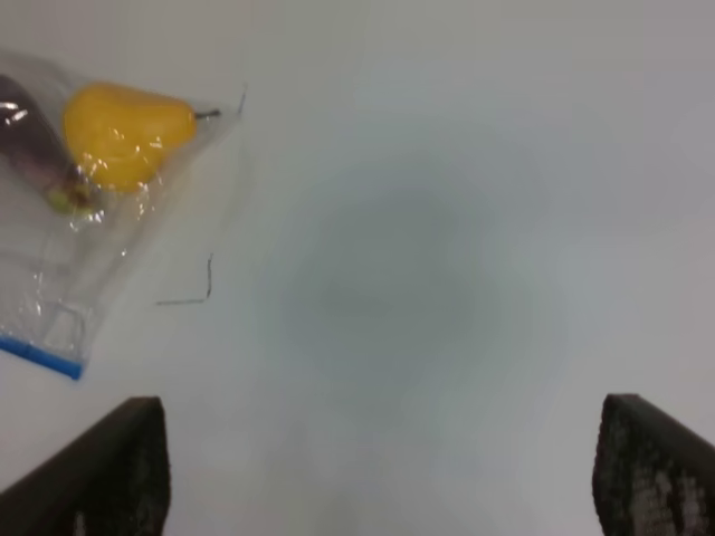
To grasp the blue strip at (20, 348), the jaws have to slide left.
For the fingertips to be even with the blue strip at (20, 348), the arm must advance 11 inches.
